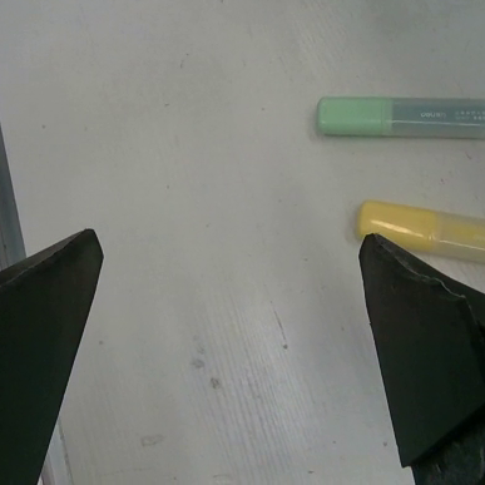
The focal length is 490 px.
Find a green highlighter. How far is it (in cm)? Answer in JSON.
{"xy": [421, 117], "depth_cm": 28.8}
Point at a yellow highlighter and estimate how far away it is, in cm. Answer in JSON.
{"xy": [471, 238], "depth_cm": 26.4}
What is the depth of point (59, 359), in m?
0.120
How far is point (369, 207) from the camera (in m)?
0.280
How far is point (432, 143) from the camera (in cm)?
29.7
